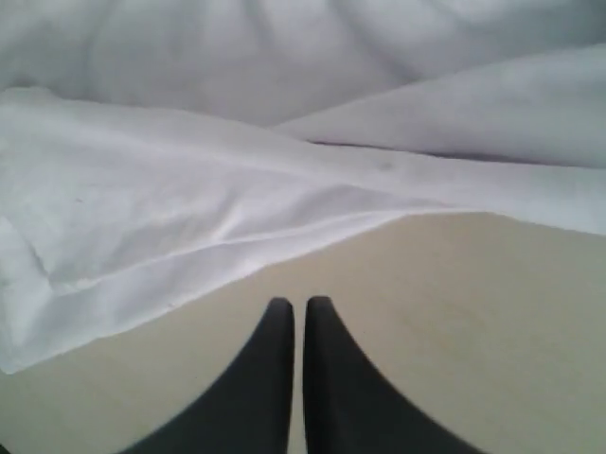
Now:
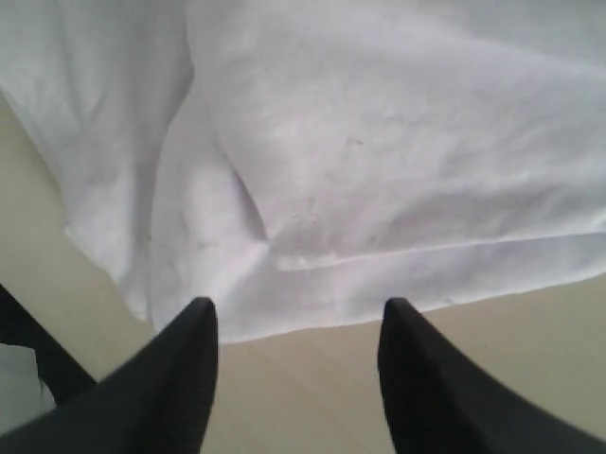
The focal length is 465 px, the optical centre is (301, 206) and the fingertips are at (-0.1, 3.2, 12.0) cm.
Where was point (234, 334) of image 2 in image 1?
[42, 350]
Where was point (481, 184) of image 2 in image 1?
[154, 221]
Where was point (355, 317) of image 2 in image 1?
[120, 326]
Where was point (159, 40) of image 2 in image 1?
out of view
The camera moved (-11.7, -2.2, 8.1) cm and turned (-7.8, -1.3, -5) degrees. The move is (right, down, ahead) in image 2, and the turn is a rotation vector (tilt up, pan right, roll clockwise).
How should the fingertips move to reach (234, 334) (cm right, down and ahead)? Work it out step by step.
In image 1: (42, 350)
Lens distortion: small
With the camera's turn undone = (42, 350) rotated by (7.8, 1.3, 5) degrees = (54, 260)
Disparity in x = 54 - 234 = -180 px
Pixels from centre = 54 - 301 = -247 px
Depth = (focal length * move right - pixels from centre * move ahead) / disparity = (465 * (-11.7) - (-247) * 8.1) / (-180) = (-5440.5 - (-2000.7)) / (-180) = -3439.8 / (-180) = 19.1 cm
Right of the camera = (x - centre x) * depth / focal length = (234 - 301) * 19.1 / 465 = -2.8 cm
Down from the camera = (y - centre y) * depth / focal length = (334 - 206) * 19.1 / 465 = 5.3 cm
From the fingertips = (right, down, depth) - fingertips = (-2.8, 5.3, 19.1) - (-0.1, 3.2, 12.0) = (-2.7, 2.1, 7.1) cm
Between the fingers? no
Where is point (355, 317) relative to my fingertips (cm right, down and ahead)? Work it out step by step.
In image 1: (120, 326)
Lens distortion: small
With the camera's turn undone = (120, 326) rotated by (7.8, 1.3, 5) degrees = (129, 245)
Disparity in x = 129 - 355 = -226 px
Pixels from centre = 129 - 301 = -172 px
Depth = (focal length * move right - pixels from centre * move ahead) / disparity = (465 * (-11.7) - (-172) * 8.1) / (-226) = (-5440.5 - (-1393.2)) / (-226) = -4047.3 / (-226) = 17.9 cm
Right of the camera = (x - centre x) * depth / focal length = (355 - 301) * 17.9 / 465 = 2.1 cm
Down from the camera = (y - centre y) * depth / focal length = (317 - 206) * 17.9 / 465 = 4.3 cm
From the fingertips = (right, down, depth) - fingertips = (2.1, 4.3, 17.9) - (-0.1, 3.2, 12.0) = (2.2, 1.1, 5.9) cm
Between the fingers? no
